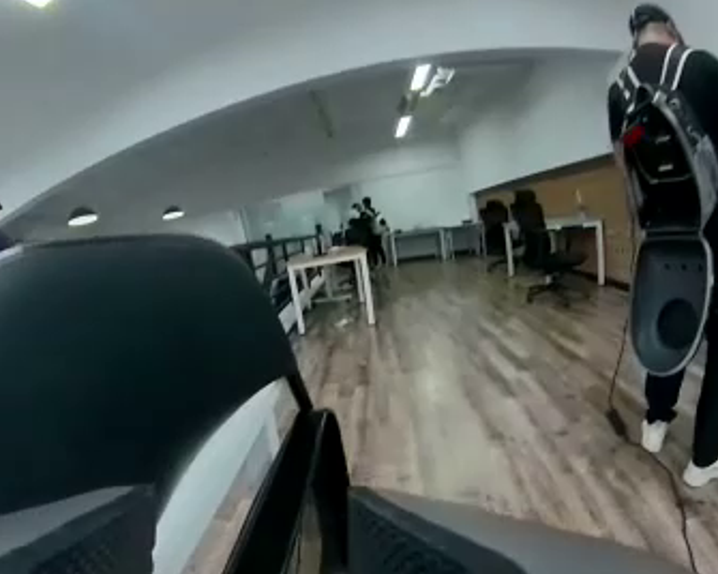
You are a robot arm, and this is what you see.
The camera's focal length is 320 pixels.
Measured from the camera, is the spot at (395, 485) farther than the spot at (198, 108)?
nope
How long would a straight line from the spot at (234, 69) to the spot at (395, 485) be?
3.10 metres
distance from camera to the spot at (236, 88)?
2.42 metres
How much further from the camera does the spot at (133, 82) appear to be than the spot at (313, 395)?
0.37 metres
Depth to the spot at (193, 73), please.
2.37 metres
the depth at the spot at (234, 69)?
2.39 metres
Distance, the spot at (198, 108) to the spot at (193, 73)?
0.33 metres
